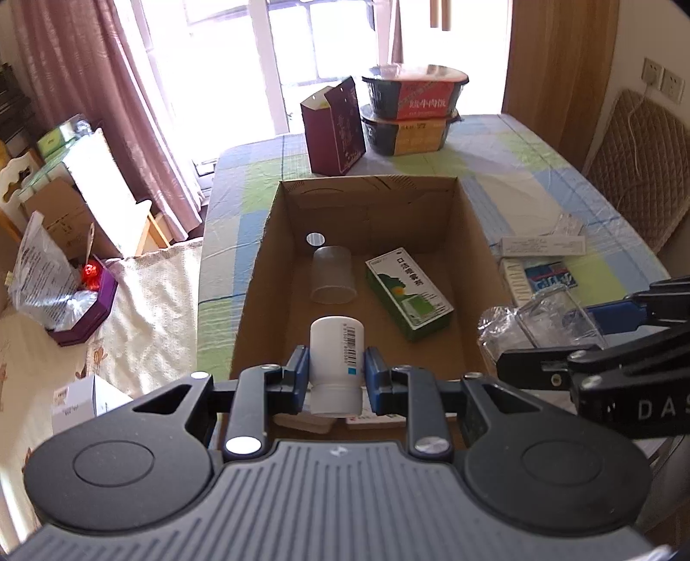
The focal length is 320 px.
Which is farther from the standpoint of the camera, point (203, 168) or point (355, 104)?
point (203, 168)

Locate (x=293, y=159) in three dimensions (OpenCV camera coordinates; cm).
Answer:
(-9.4, -23.8, 62.3)

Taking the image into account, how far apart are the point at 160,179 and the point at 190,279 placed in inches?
34.52

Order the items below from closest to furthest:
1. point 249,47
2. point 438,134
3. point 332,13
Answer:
point 438,134, point 249,47, point 332,13

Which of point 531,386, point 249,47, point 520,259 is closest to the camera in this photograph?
point 531,386

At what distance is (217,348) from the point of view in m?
0.37

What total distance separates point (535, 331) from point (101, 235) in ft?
3.76

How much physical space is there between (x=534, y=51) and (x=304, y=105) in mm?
690

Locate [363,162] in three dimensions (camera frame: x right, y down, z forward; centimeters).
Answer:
(4.7, -21.9, 59.6)

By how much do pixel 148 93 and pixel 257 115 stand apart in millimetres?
644

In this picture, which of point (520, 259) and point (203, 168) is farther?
point (203, 168)

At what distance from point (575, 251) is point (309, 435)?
1.235 feet

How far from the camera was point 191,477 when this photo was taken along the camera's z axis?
4.8 centimetres

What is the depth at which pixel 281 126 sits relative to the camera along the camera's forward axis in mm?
1681

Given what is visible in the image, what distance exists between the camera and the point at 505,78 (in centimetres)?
66.3

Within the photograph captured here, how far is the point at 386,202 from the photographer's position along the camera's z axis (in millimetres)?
375

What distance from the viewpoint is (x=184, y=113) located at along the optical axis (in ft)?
4.74

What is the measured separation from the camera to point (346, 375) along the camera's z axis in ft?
0.44

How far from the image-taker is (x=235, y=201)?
548 millimetres

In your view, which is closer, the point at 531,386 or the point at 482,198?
the point at 531,386

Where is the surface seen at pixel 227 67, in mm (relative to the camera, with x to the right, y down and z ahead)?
(-580, -1079, 1341)

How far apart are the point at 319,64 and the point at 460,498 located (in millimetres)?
3288

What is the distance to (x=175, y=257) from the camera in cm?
85.9
